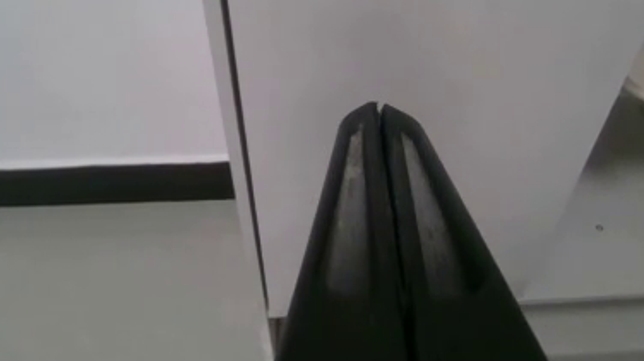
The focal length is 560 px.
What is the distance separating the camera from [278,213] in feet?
1.48

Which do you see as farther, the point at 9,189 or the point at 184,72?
the point at 9,189

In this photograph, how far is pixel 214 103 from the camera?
2.482ft

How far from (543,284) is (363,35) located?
1.336 ft

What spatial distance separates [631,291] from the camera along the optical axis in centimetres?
61.1

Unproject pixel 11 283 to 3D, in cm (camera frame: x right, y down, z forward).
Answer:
(-42.9, 14.1, 78.9)

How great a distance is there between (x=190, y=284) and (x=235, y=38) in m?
0.53

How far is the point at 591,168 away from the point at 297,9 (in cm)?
54.5

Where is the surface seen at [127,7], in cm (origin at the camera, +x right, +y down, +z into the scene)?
(-22.8, -20.3, 64.9)

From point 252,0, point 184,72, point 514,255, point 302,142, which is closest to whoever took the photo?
point 252,0

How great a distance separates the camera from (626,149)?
74.3 centimetres

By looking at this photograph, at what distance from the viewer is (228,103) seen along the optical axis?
1.183ft

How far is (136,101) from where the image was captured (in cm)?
75.1

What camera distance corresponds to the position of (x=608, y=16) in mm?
335

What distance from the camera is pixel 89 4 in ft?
2.12

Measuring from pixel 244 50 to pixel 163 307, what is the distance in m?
0.52

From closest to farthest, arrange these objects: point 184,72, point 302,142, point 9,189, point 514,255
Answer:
point 302,142 → point 514,255 → point 184,72 → point 9,189

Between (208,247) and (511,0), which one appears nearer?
(511,0)

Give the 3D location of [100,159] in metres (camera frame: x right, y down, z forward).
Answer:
(-0.323, -0.031, 0.820)

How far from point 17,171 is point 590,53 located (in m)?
0.78

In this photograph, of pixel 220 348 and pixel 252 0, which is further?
pixel 220 348

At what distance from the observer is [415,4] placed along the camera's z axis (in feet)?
1.05

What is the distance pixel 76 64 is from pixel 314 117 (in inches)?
18.01
